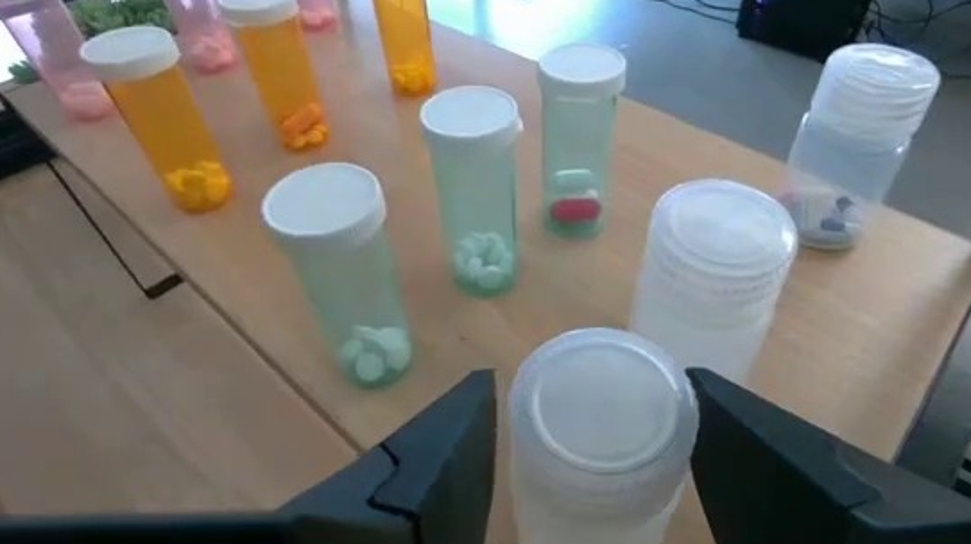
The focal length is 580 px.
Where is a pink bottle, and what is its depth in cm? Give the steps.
Position in the image: (36, 4)
Edges: (25, 56), (72, 20)
Size in pixels = sqrt((72 - 25)^2 + (56 - 20)^2) = 59 px
Real size ≈ 2.6 cm
Depth = focal length * real size / size in pixels = 580 * 2.6 / 59 = 25.6 cm
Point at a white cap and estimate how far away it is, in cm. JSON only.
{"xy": [128, 52], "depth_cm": 17.8}
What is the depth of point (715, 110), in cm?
208.7
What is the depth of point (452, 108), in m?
0.154
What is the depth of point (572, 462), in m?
0.091
